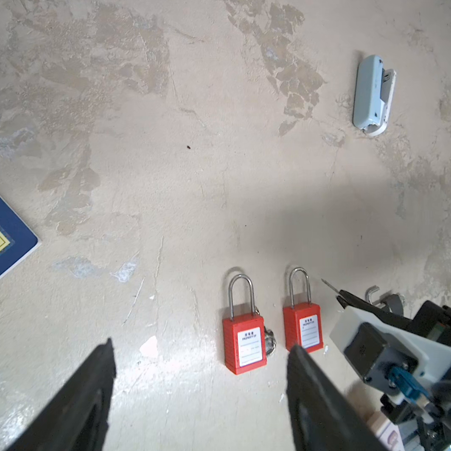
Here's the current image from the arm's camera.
Query: If this image were displayed mirrored, would the shackle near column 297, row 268 show up on the left or right half?
Result: left
Query: If grasping right here misses the shackle, was the gripper too far to the right or left in the camera view?
Result: left
